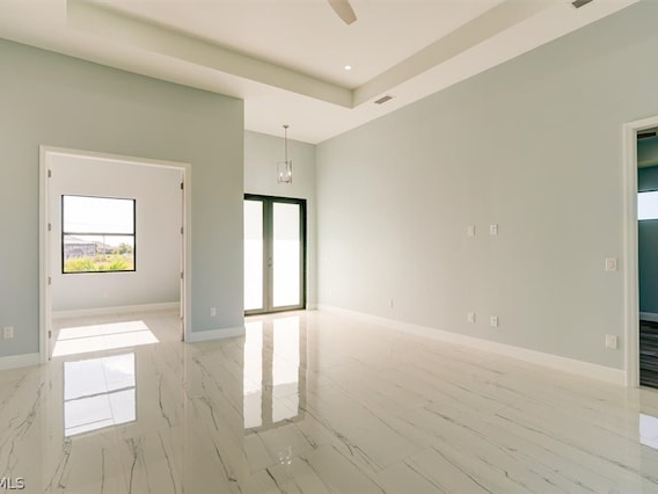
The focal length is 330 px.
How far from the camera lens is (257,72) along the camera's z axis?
434 centimetres

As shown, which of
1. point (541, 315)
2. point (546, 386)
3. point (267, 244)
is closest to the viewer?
point (546, 386)

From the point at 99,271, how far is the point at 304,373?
213 inches

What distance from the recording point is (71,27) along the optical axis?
3206 mm

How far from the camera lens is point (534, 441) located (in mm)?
2299

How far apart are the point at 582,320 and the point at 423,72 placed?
3362 mm

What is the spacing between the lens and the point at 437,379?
11.0 ft

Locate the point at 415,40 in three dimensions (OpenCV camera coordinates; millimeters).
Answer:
(1014, -2461, 4002)

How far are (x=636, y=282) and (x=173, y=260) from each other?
7600mm

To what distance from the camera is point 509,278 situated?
4.15 meters

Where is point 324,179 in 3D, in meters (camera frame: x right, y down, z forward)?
(-0.11, -1.45, 7.12)

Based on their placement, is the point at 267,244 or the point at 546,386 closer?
the point at 546,386

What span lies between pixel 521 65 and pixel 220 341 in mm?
5153

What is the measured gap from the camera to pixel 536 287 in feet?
12.8

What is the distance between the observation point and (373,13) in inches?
138

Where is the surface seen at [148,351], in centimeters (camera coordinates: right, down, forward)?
(-230, 133, 410)

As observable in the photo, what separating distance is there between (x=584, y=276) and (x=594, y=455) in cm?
198

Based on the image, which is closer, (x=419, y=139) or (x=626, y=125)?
(x=626, y=125)

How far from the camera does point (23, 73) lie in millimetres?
3492

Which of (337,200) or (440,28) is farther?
(337,200)

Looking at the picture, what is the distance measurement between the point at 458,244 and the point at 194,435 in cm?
388

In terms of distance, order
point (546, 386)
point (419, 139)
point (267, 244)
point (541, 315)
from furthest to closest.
point (267, 244)
point (419, 139)
point (541, 315)
point (546, 386)

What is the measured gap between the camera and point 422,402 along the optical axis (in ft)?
9.29
